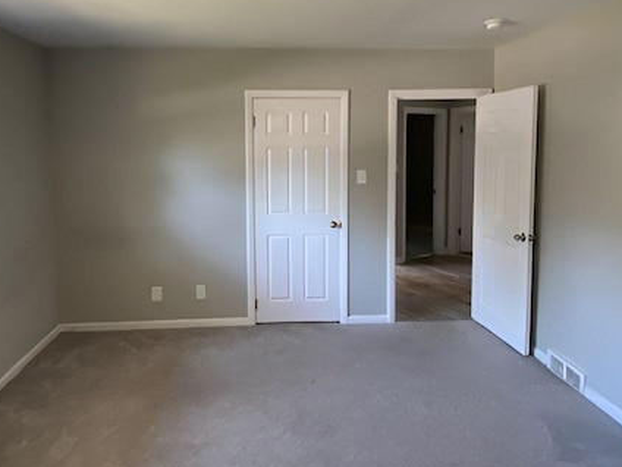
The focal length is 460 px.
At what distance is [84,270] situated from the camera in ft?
12.6

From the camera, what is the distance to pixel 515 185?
347 centimetres

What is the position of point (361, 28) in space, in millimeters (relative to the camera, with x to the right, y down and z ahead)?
(353, -1447, 3145)

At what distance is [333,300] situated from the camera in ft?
13.8

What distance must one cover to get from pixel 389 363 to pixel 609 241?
162 cm

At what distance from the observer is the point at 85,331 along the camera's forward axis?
3.92 m

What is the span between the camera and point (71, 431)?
259 cm

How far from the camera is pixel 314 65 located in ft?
12.4

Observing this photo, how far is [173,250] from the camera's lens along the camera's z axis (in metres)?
3.91

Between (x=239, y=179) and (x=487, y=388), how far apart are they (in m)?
2.39

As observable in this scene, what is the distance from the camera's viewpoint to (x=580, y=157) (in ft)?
9.72

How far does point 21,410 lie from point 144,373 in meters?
0.75

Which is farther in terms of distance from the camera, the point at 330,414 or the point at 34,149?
the point at 34,149

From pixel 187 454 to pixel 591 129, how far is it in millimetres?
2943

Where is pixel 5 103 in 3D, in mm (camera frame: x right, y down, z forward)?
(-2088, -885, 2939)

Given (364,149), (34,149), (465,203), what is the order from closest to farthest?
1. (34,149)
2. (364,149)
3. (465,203)

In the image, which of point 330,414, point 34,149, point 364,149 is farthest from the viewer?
point 364,149

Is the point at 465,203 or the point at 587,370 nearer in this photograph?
the point at 587,370

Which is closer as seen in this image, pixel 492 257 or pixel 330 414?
pixel 330 414

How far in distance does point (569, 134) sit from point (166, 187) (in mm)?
3014

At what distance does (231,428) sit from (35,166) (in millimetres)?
2430

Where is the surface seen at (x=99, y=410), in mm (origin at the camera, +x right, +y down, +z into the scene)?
(-1281, 1053, 2798)

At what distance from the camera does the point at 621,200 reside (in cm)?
268
